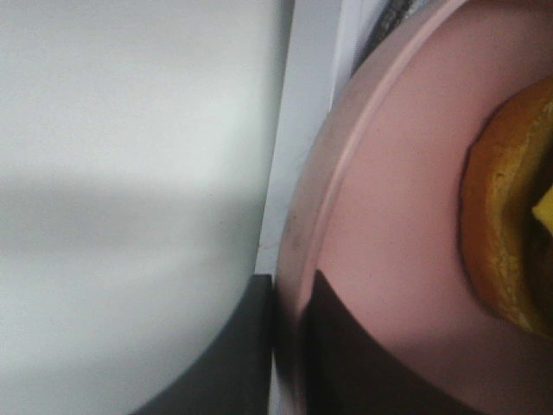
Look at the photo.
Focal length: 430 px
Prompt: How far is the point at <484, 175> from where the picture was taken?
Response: The camera is 14.3 cm from the point at <484, 175>.

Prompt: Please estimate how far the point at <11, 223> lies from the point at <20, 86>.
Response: Somewhere around 4.3 cm.

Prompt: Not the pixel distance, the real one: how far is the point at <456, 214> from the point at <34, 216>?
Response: I get 14.3 cm.

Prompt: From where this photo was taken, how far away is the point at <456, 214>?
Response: I'd say 15.4 cm.

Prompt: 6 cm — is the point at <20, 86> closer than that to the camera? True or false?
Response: False

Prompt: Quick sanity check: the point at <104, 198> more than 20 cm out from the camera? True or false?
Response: False

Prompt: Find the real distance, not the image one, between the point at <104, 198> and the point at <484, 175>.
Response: Approximately 12.9 cm.

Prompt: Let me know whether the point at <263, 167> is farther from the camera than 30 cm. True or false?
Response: False

